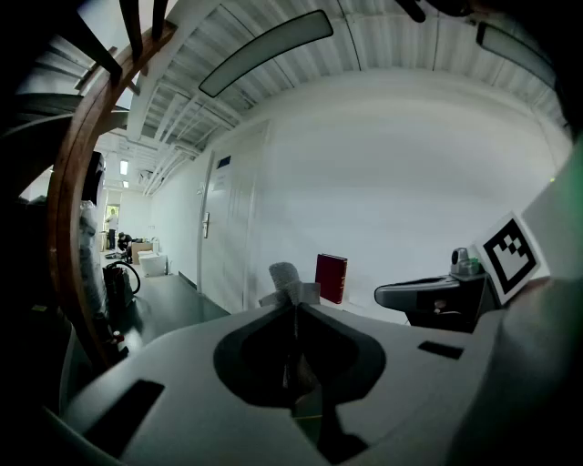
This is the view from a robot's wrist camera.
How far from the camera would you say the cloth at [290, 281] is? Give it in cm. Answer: 11.6 centimetres
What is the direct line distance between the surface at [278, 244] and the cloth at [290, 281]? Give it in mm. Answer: 932 millimetres
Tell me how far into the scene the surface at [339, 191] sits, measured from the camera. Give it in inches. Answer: 33.0 inches
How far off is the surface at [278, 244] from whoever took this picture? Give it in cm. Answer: 104.1 centimetres
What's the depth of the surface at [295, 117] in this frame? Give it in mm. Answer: 1045 millimetres
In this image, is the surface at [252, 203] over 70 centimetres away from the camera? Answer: Yes
